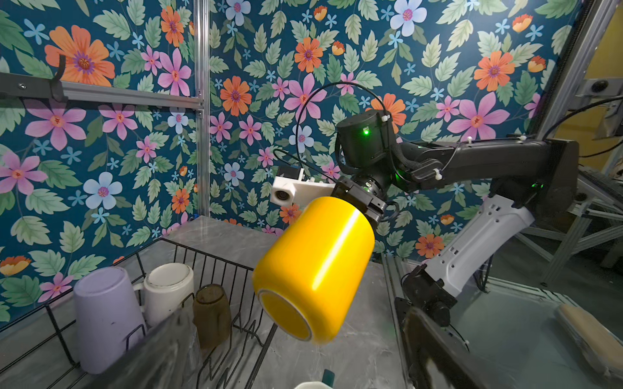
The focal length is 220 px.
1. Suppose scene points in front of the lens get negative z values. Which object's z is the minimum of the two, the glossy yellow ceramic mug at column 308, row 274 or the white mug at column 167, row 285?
The white mug.
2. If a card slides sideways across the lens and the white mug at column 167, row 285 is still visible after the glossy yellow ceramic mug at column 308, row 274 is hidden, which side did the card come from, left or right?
Right.
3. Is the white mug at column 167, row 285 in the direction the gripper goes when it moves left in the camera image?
Yes.
